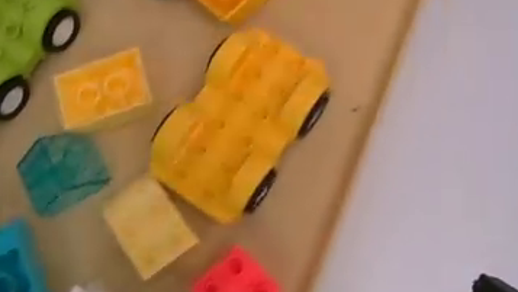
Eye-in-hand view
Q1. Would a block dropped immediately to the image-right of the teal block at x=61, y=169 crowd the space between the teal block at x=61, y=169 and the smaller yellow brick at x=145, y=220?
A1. yes

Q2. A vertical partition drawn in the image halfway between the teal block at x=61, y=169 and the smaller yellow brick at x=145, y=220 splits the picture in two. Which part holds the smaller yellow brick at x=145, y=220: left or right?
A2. right

